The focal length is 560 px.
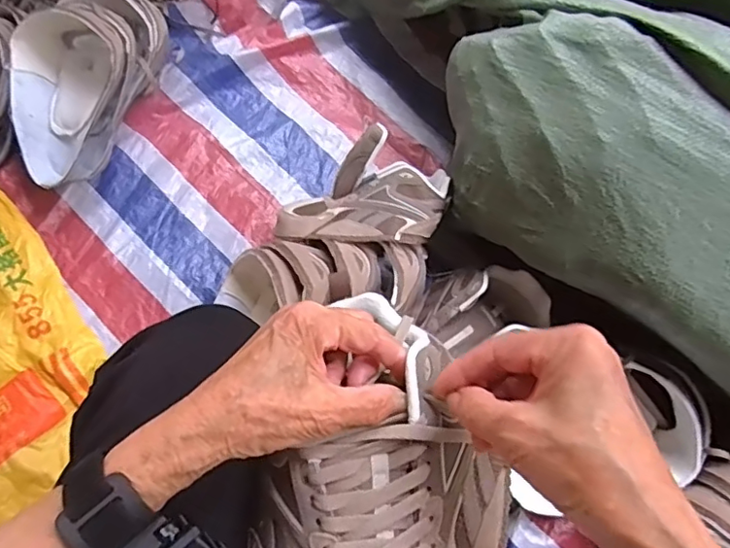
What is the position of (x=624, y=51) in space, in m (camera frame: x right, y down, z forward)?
(0.273, -0.235, 0.598)

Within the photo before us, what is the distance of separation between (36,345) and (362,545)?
1.981 ft

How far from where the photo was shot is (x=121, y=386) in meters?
0.349

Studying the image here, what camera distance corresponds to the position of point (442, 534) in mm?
315

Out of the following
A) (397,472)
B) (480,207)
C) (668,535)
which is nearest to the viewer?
(668,535)

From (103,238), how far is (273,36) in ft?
1.450

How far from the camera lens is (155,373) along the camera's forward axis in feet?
1.167

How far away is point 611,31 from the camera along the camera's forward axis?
0.602 meters

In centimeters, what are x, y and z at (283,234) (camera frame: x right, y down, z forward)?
(-11.0, -5.3, 75.3)

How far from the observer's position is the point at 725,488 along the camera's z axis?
0.670 meters

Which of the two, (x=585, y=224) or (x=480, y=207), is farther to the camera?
(x=480, y=207)

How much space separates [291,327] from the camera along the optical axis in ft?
0.999

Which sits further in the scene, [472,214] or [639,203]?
[472,214]

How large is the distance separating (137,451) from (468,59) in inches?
23.78

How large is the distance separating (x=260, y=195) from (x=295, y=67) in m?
0.239

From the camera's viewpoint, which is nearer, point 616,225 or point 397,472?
point 397,472

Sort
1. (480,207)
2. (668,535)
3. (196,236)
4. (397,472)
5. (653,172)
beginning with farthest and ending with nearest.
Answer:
(196,236) → (480,207) → (653,172) → (397,472) → (668,535)

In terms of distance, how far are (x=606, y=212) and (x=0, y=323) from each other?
30.09 inches

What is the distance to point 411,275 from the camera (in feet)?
2.363

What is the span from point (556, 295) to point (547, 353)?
57.9 cm

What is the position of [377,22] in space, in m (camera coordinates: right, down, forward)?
(0.020, -0.435, 0.970)

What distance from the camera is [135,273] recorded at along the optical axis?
2.688ft

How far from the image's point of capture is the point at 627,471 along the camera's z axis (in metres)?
0.230
